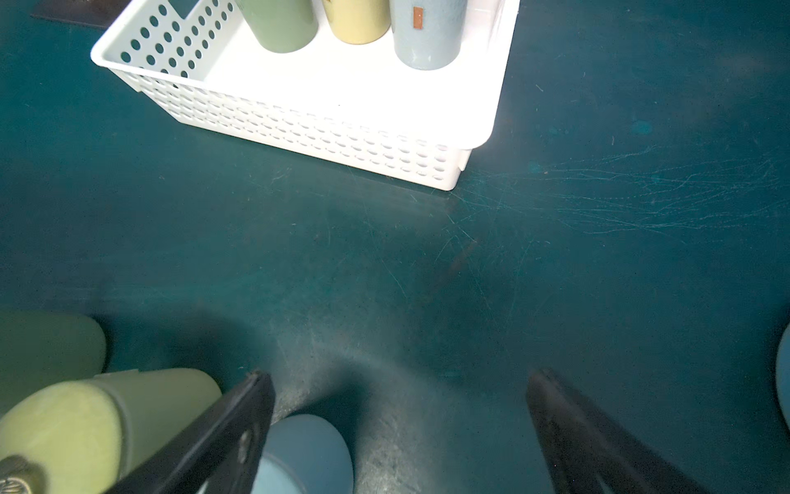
gripper lateral delta to the white perforated basket at (344,91) (mm): 60 left
tool-frame up/down offset to the white perforated basket at (344,91) (mm): 85 up
end effector to the white perforated basket at (344,91) axial (mm): 290
